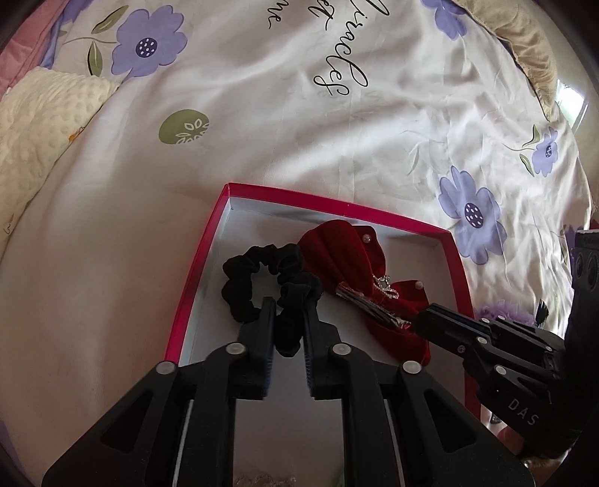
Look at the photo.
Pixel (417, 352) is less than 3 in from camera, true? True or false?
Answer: false
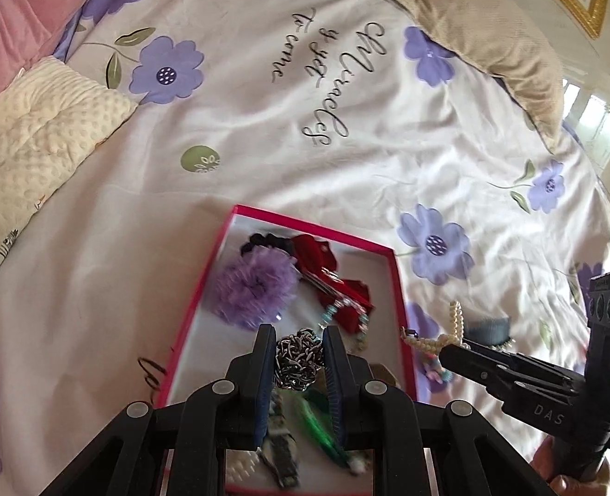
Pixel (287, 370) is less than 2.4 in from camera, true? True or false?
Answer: false
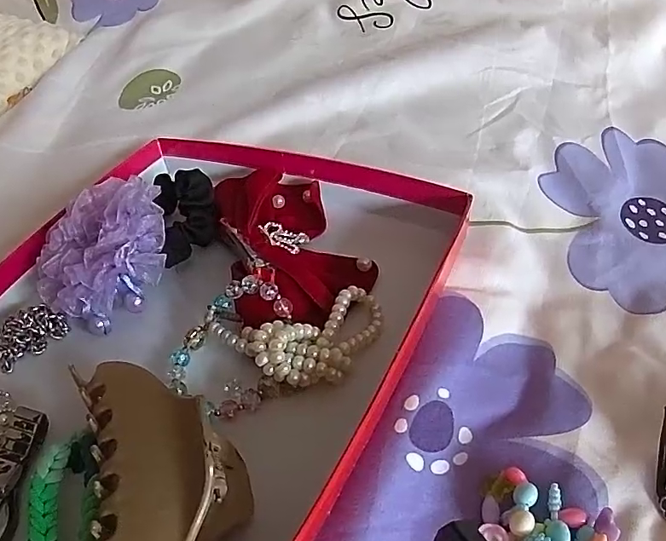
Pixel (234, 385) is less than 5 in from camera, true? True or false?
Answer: false
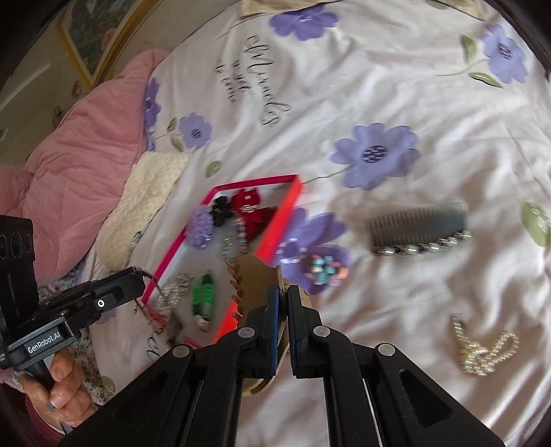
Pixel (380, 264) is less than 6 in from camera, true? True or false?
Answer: false
